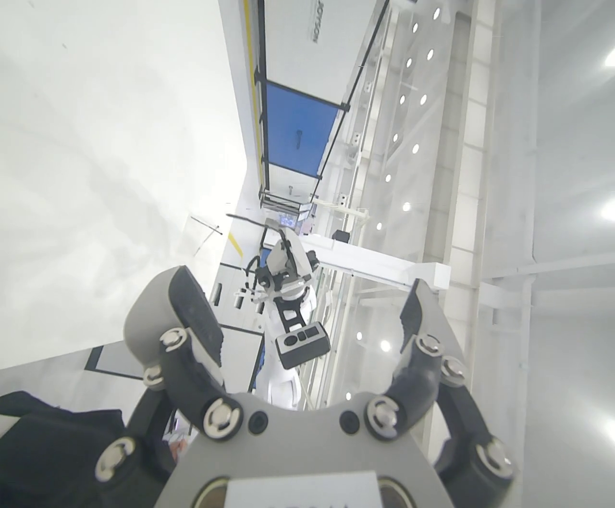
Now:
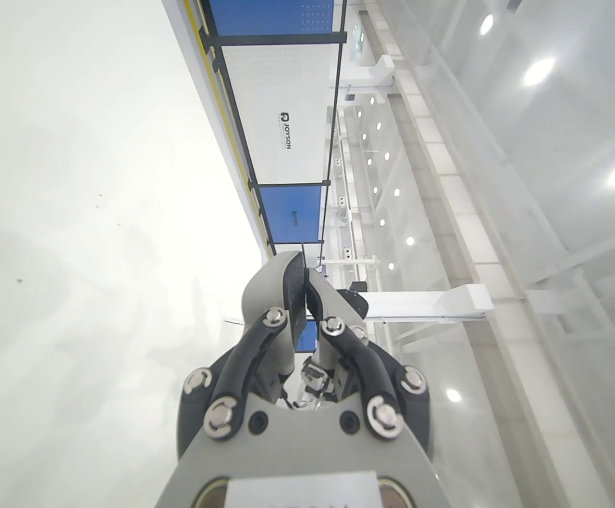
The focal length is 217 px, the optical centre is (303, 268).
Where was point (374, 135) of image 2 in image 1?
[420, 65]
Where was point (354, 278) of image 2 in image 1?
[340, 227]
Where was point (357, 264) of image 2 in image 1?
[347, 214]
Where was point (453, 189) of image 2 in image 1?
[469, 165]
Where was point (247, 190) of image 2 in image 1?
[252, 83]
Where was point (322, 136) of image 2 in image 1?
[359, 39]
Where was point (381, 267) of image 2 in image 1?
[369, 223]
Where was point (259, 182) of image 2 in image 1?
[268, 76]
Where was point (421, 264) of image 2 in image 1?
[406, 231]
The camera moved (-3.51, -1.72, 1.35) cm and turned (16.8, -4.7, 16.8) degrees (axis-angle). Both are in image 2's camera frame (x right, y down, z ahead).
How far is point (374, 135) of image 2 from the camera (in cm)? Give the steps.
In image 1: (420, 65)
Lens distortion: small
Corrected for the turn = (420, 65) rotated by (-16.8, 4.7, -16.8) degrees = (371, 135)
Shift in x = 371 - 374 = -3 px, too small to triangulate
Depth ≈ 587.4 cm
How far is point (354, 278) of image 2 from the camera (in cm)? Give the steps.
In image 1: (340, 227)
Lens distortion: small
Corrected for the turn = (340, 227) rotated by (-16.8, 4.7, -16.8) degrees = (353, 279)
Shift in x = 353 - 354 = -1 px, too small to triangulate
Depth ≈ 590.0 cm
